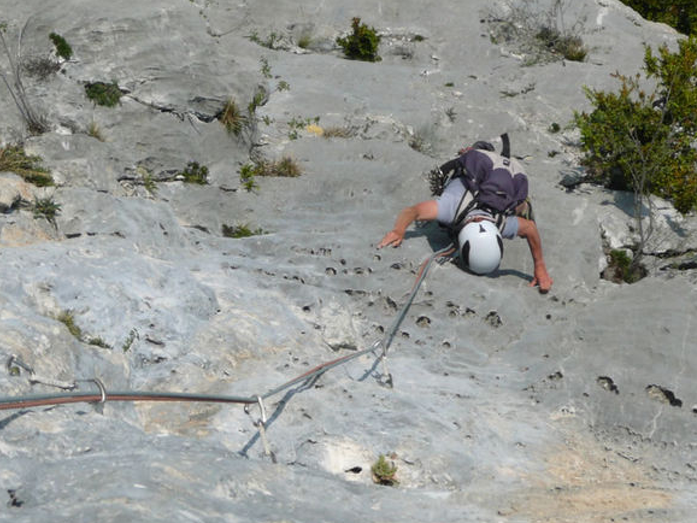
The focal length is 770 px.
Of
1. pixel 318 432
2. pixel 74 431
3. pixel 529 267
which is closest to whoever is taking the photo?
pixel 74 431

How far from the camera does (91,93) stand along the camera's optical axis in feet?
33.6

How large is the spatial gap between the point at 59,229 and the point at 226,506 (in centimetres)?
502

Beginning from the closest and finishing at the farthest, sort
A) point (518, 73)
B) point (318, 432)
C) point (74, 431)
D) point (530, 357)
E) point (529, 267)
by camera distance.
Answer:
point (74, 431) < point (318, 432) < point (530, 357) < point (529, 267) < point (518, 73)

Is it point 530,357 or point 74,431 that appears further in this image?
point 530,357

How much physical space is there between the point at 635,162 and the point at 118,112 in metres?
7.39

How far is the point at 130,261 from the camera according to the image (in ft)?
23.0

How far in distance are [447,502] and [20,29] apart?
9093 mm

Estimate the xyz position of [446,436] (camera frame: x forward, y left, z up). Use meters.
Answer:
(5.99, -0.76, -1.36)

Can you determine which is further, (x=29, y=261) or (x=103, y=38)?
(x=103, y=38)

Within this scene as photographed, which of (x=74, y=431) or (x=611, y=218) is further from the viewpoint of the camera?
(x=611, y=218)

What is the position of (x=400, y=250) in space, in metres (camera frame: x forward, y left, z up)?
(9.03, -0.61, 0.13)

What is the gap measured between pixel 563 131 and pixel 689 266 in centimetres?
357

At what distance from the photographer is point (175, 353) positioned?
627 centimetres

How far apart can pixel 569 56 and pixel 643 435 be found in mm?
10782

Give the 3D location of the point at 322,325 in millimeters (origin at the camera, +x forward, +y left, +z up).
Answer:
(7592, 258, -630)

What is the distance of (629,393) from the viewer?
704cm

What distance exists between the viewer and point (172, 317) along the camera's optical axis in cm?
656

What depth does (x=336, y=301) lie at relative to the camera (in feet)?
26.3

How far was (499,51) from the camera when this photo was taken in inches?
623

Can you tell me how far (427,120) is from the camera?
12.7 m

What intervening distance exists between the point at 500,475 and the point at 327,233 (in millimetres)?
4299

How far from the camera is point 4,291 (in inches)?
233
